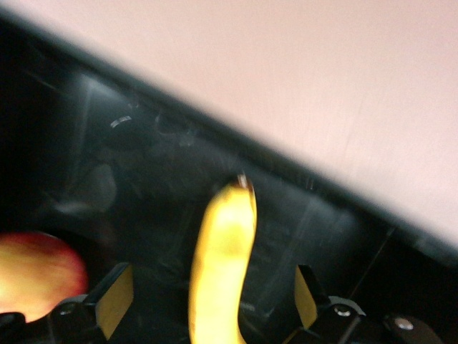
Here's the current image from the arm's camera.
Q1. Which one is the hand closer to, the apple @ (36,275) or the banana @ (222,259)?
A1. the banana

